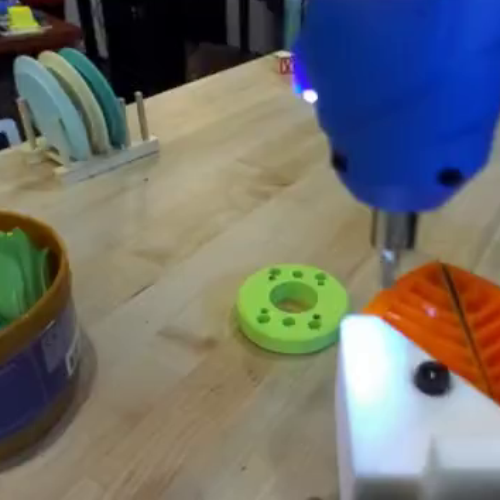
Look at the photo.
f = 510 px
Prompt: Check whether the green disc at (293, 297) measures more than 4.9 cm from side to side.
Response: Yes

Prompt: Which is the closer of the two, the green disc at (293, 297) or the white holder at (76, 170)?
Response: The green disc

